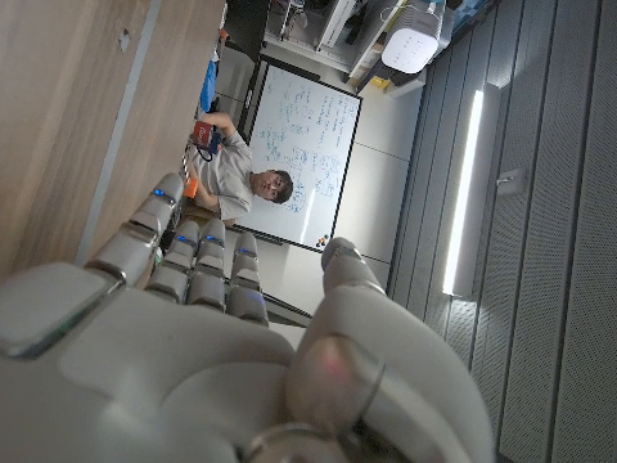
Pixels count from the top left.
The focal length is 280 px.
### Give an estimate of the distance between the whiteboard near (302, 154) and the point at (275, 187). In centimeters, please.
46.4 cm

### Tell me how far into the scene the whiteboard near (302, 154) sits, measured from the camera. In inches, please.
83.5 in

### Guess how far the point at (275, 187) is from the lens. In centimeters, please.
177.3 cm

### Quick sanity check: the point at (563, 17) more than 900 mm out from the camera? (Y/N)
Y

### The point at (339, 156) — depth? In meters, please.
2.216 m

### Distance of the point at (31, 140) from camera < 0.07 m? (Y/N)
N

